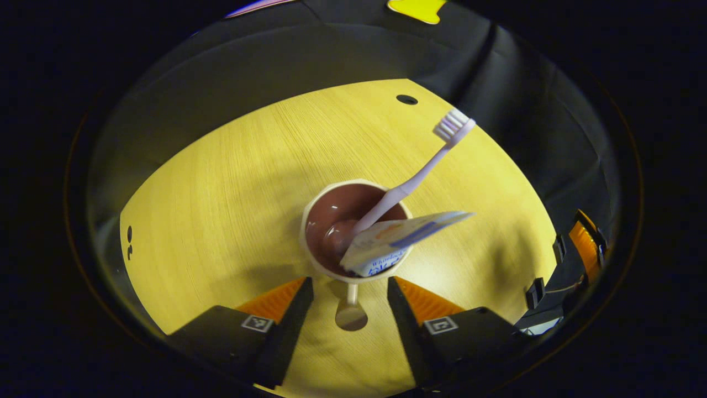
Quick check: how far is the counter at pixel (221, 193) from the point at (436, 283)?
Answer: The distance is about 32.6 centimeters.
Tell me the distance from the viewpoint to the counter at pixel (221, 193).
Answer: Looks like 20.8 centimeters.
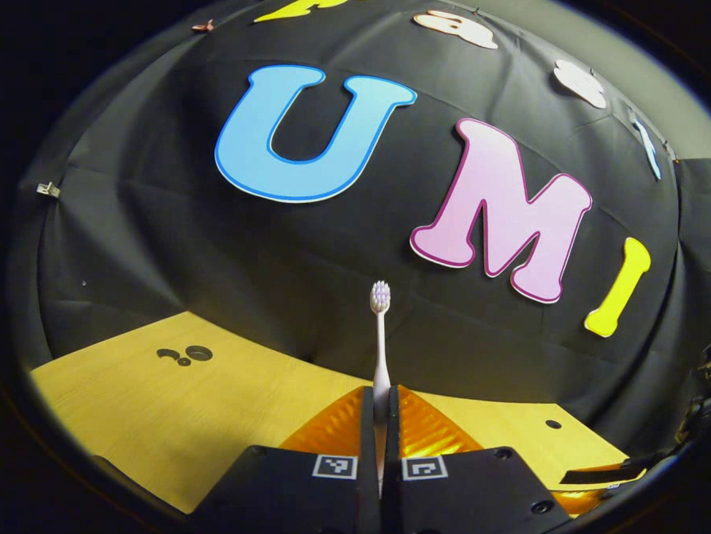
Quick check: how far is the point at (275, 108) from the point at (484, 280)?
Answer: The distance is about 50.8 centimeters.
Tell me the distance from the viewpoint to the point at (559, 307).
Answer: Looks like 40.1 centimeters.
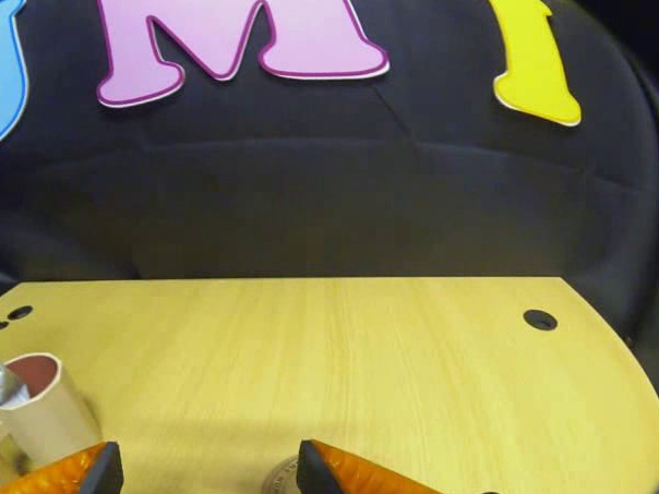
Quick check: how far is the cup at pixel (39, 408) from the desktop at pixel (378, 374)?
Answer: The distance is about 31.4 centimeters.
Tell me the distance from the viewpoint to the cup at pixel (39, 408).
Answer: Looks like 15.3 centimeters.
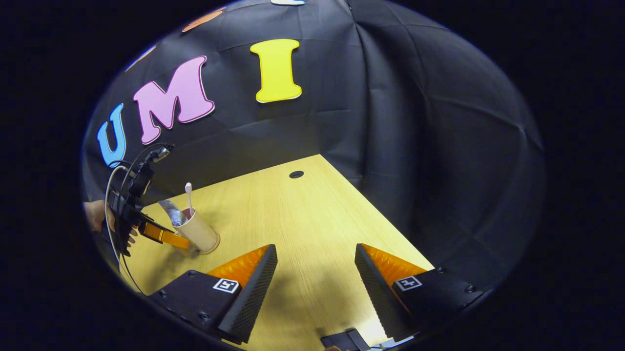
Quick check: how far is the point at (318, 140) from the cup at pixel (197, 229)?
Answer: The distance is about 55.4 centimeters.
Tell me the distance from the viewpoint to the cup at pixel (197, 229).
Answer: Looks like 26.9 centimeters.
